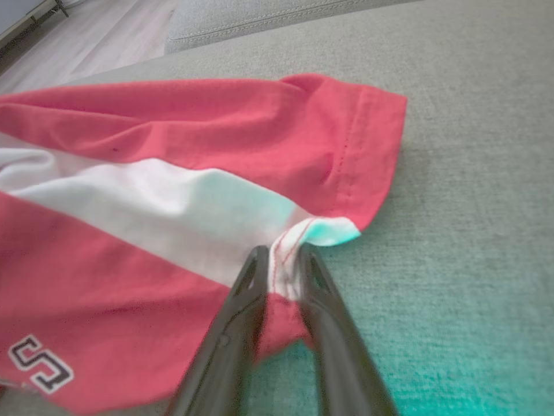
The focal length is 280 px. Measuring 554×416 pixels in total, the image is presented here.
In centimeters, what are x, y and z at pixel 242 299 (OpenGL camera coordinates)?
(-1.0, -2.5, -7.7)

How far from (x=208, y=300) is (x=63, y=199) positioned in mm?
61

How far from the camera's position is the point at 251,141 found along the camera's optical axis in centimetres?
11.8

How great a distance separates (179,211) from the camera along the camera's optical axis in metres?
0.097

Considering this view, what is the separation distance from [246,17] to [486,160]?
0.397 meters

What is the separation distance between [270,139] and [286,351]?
8.0cm

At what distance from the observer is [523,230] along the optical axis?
3.61 inches

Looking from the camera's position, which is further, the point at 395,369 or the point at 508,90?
the point at 508,90

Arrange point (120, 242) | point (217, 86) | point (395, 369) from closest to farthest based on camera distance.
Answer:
point (395, 369), point (120, 242), point (217, 86)

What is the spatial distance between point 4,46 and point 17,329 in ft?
9.380

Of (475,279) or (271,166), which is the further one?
(271,166)

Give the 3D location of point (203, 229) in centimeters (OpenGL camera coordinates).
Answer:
(-2.6, -0.8, -9.9)

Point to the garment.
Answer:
(141, 127)

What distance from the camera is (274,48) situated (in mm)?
219

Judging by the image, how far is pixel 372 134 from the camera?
110 millimetres

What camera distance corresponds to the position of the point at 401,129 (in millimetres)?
111

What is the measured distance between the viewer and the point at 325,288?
0.260ft

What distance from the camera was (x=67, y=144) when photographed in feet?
0.393
